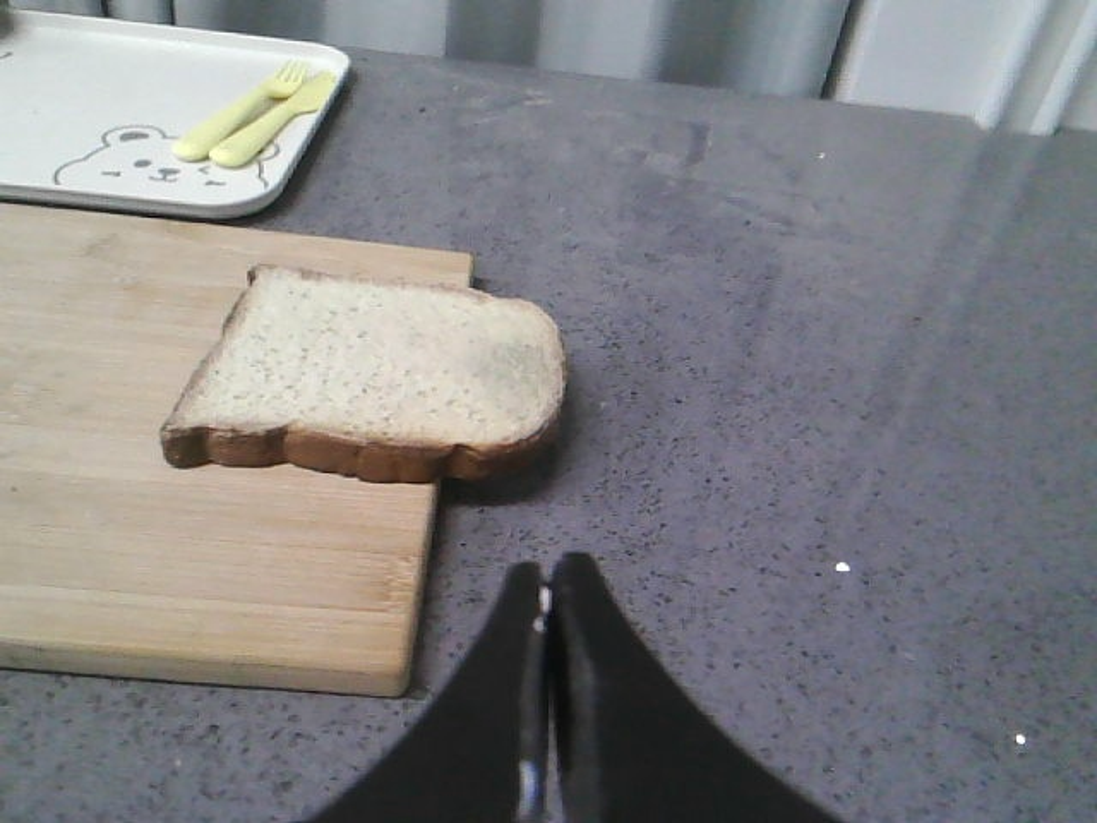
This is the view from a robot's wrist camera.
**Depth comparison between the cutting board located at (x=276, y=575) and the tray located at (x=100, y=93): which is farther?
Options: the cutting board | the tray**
the tray

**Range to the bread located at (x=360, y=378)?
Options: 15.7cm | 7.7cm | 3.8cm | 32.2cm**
32.2cm

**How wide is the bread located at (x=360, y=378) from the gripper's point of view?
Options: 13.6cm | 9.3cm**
13.6cm

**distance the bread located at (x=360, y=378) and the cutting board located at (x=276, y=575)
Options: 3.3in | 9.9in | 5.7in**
3.3in

